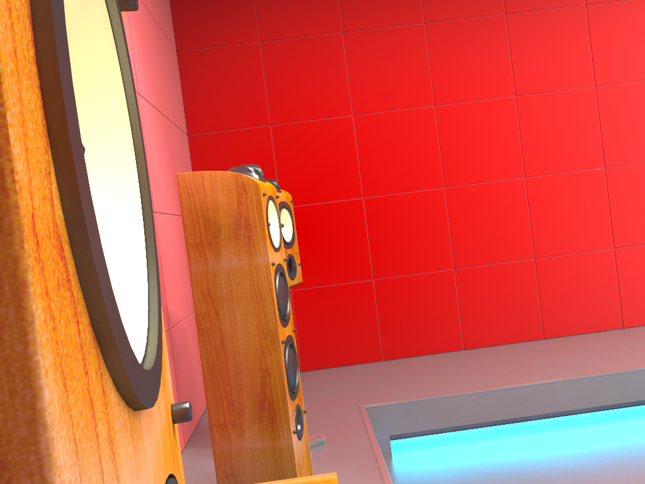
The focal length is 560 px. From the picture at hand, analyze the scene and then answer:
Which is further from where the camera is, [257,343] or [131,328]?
[257,343]

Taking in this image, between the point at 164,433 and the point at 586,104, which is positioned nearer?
the point at 164,433

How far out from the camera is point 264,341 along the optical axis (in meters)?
1.51

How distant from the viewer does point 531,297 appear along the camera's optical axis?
3427 millimetres

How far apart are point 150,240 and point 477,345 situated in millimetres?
3399

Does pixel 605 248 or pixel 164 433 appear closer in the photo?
pixel 164 433

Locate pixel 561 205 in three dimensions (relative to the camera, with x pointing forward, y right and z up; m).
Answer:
(3.42, 1.46, 0.23)

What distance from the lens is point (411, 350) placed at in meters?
3.41

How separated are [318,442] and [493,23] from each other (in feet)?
8.68

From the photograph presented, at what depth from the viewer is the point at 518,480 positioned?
7.31ft

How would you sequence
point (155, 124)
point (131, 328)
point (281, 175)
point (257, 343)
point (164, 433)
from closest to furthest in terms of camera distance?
1. point (131, 328)
2. point (164, 433)
3. point (257, 343)
4. point (155, 124)
5. point (281, 175)

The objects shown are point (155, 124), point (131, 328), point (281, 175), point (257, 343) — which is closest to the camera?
point (131, 328)

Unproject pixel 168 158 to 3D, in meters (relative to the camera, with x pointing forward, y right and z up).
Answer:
(2.74, -0.76, 0.41)

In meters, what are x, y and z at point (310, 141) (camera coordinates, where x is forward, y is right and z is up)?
(3.36, -0.07, 0.60)

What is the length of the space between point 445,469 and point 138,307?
2.46 m

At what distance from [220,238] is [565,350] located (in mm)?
2383

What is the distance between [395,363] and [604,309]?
1.34 metres

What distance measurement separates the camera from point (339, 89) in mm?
3363

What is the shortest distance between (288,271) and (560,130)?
221 centimetres

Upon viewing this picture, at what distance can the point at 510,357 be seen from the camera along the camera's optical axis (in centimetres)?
312

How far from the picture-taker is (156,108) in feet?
8.62

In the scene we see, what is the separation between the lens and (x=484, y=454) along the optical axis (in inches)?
98.7

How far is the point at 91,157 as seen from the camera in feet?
0.70
